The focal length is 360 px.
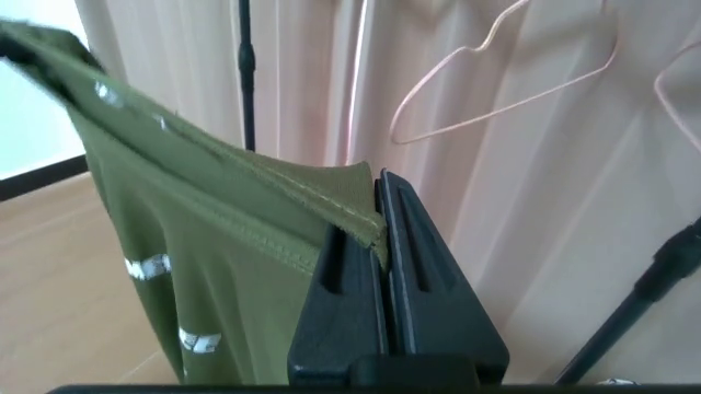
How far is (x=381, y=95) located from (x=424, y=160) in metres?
0.143

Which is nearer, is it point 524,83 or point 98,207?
point 524,83

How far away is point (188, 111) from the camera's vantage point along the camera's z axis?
101.3 cm

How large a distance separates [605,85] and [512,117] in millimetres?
121

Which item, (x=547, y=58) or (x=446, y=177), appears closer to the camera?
(x=547, y=58)

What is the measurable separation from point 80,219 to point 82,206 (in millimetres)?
77

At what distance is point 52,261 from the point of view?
3.876 ft

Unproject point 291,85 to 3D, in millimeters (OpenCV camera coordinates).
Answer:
(-111, -224, 708)

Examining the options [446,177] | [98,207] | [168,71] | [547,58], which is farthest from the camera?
[98,207]

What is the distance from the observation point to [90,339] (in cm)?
97.9

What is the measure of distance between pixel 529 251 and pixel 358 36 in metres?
0.487

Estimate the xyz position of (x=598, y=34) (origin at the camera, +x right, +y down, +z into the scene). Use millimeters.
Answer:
(303, -199, 426)

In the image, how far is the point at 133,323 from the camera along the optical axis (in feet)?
3.346

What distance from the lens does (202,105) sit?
0.964 metres

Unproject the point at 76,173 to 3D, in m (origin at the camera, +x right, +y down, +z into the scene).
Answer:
(-1.189, -0.110, 1.543)

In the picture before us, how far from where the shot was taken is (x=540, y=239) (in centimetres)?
62.5

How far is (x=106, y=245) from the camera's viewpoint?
1246mm

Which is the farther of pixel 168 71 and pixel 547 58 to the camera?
pixel 168 71

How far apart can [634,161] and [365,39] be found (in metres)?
0.430

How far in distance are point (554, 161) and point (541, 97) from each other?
10.2 centimetres

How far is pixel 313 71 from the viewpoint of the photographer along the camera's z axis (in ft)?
2.216

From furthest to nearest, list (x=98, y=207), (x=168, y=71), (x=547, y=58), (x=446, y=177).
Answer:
(x=98, y=207) > (x=168, y=71) > (x=446, y=177) > (x=547, y=58)

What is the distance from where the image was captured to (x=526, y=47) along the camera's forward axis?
0.477 meters
